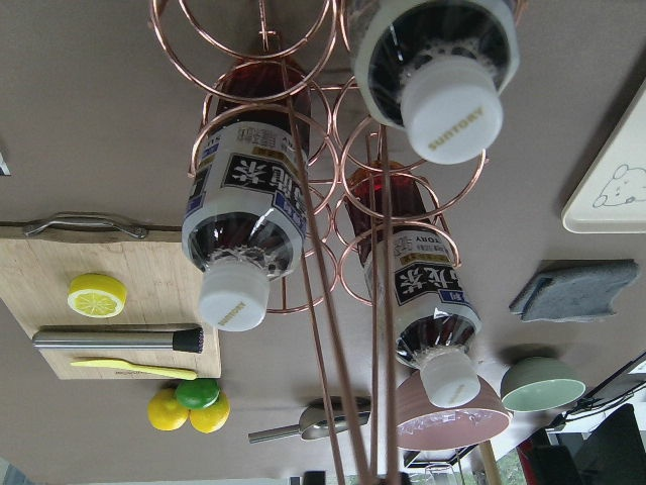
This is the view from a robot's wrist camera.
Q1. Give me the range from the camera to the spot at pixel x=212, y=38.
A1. 30.4 centimeters

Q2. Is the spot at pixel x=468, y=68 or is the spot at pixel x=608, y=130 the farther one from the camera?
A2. the spot at pixel x=608, y=130

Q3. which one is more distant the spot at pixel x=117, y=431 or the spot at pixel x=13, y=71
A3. the spot at pixel x=117, y=431

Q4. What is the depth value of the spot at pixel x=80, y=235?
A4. 47.6 centimeters

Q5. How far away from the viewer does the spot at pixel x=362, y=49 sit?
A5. 18.8 centimeters

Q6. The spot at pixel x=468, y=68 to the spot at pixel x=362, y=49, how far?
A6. 4.3 centimeters

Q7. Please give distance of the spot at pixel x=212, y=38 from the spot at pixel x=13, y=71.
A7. 16.2 centimeters

